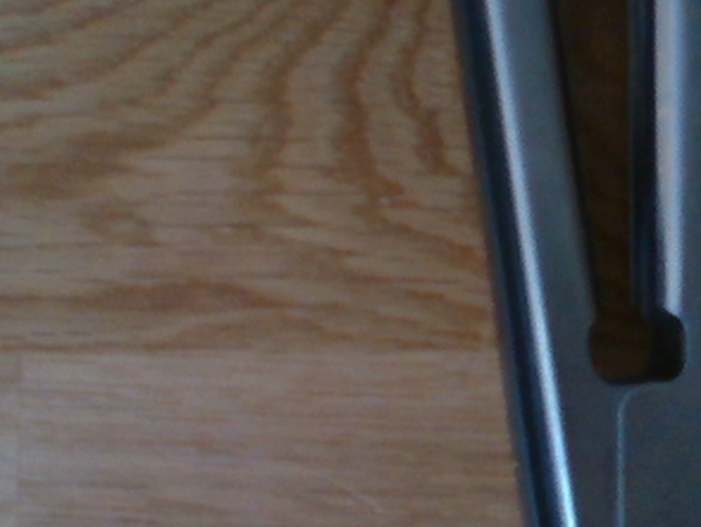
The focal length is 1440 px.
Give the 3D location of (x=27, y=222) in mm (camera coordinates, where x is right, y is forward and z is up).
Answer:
(-45, 202, 6)

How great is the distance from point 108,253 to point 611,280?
0.227 feet

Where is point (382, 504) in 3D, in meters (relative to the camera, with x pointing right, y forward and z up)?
(0.004, 0.199, -0.033)

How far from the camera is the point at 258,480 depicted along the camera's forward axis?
0.200 meters

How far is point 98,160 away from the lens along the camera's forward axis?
7.96 inches

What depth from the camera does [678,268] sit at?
6.95 inches

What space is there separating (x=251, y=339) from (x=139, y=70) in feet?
0.135

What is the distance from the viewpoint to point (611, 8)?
195 mm

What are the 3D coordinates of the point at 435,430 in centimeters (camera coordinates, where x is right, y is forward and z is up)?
(1.2, 20.0, -2.3)

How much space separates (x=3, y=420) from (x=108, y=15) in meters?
0.059

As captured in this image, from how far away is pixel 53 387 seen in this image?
0.201 meters

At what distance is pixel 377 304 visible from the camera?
20.0cm

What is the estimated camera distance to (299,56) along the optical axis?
202mm

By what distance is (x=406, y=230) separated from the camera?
0.659ft

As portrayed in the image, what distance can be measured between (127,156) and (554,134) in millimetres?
62

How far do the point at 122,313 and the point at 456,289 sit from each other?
0.153 ft

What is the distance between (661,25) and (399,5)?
41 mm

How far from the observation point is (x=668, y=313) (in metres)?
0.178
